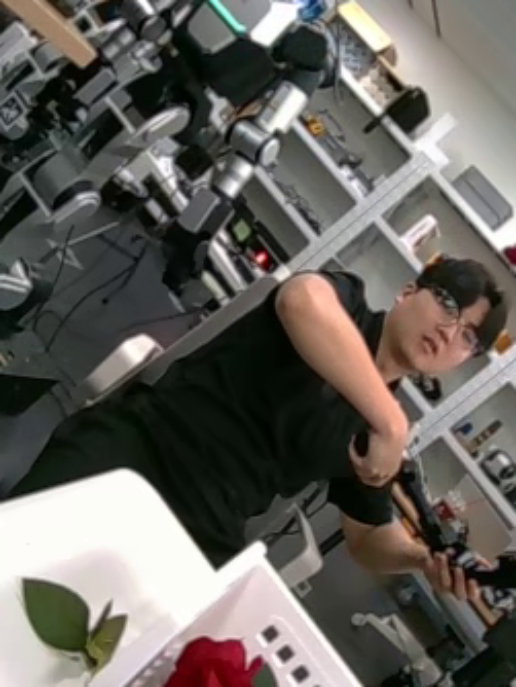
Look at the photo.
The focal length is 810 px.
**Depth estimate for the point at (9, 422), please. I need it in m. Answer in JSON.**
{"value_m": 2.51}

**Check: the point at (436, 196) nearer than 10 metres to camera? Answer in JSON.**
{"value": true}

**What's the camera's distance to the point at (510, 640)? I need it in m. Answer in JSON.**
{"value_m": 1.04}

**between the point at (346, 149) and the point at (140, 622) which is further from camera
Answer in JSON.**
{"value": "point at (346, 149)"}

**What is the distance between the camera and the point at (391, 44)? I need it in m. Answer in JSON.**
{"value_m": 5.58}

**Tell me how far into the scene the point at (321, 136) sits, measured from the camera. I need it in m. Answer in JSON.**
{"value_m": 5.67}

